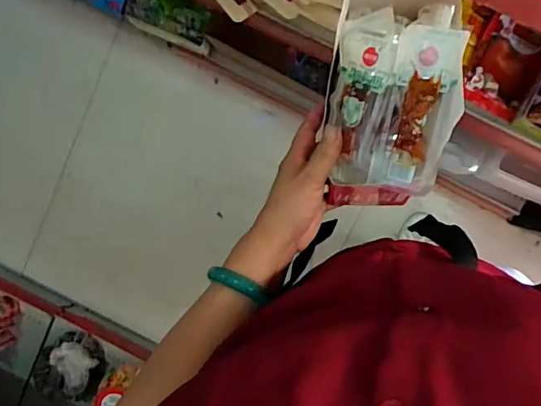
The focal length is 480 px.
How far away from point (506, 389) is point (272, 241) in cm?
26.2

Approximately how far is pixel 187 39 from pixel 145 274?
74.8cm

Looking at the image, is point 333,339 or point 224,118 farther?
point 224,118

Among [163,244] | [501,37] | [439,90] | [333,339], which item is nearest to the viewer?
[333,339]

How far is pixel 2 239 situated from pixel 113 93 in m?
0.563

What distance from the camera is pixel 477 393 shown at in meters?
0.198

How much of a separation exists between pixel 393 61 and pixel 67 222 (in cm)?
129.1

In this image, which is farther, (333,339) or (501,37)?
(501,37)

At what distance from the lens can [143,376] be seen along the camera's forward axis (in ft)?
1.278

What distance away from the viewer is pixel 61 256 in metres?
1.487

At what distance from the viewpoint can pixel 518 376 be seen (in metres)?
0.198

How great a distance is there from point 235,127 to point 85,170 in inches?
17.97

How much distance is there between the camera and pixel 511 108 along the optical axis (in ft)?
2.494

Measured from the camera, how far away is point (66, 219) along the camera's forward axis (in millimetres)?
1471

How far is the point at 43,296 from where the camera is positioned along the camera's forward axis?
1370mm

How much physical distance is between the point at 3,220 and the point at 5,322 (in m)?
0.355

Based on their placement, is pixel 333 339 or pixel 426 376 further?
pixel 333 339

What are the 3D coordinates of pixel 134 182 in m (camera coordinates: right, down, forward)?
(-0.416, -0.060, 1.532)

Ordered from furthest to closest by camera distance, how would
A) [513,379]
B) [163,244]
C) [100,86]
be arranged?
1. [163,244]
2. [100,86]
3. [513,379]

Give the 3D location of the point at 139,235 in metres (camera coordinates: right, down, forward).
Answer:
(-0.412, 0.107, 1.557)

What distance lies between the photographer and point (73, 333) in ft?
4.231

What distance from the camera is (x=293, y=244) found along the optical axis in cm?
45.0

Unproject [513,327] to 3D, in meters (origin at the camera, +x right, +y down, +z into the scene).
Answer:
(0.117, 0.060, 0.221)
